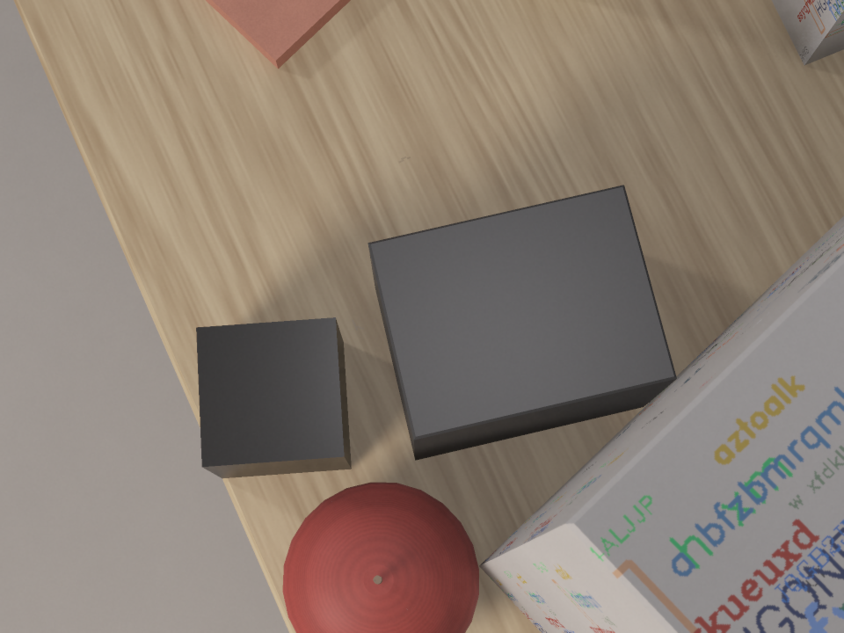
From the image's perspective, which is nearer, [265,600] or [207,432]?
[207,432]

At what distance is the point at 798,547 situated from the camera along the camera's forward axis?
7.30 inches

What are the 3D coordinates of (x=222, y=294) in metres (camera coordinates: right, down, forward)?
(-0.072, -0.008, 0.502)

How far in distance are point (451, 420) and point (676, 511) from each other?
0.239m

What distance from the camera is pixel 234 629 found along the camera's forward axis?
1138 millimetres

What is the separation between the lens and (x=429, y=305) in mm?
431

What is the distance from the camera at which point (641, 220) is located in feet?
1.663

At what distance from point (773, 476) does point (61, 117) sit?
1.115m

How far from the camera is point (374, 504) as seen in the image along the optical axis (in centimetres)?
43.7

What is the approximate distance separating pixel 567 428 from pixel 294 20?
179 millimetres

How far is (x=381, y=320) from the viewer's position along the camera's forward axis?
500mm

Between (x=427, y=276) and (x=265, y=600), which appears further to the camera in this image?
(x=265, y=600)

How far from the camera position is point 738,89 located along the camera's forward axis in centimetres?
51.7

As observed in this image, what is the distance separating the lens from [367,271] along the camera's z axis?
1.652 ft

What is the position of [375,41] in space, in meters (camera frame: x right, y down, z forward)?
(-0.017, -0.103, 0.521)

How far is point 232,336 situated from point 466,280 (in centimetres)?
8.0
